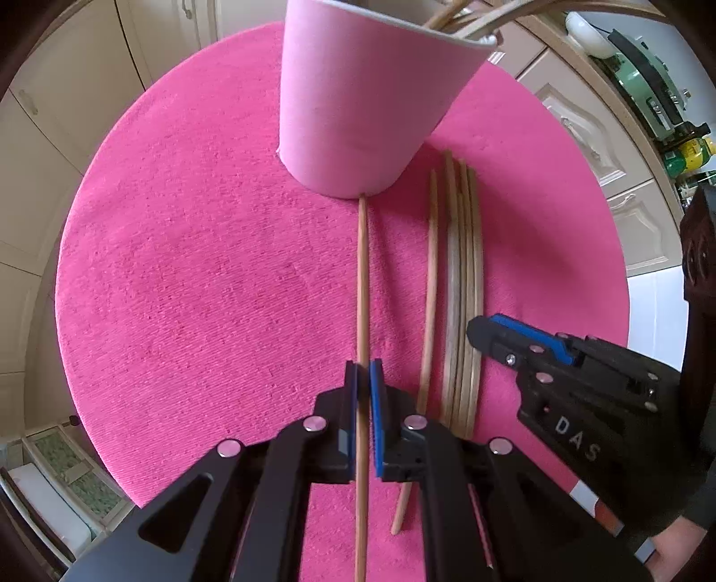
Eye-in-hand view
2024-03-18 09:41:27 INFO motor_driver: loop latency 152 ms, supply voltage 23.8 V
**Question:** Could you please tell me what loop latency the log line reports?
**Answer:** 152 ms

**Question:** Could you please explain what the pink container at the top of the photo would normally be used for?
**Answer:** It would normally be used for holding drinks or small items.

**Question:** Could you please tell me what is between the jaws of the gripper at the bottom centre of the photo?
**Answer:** A thin wooden stick

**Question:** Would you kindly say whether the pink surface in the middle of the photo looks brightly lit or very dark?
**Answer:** Brightly lit

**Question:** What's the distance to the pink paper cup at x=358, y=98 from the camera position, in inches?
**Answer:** 2.9in

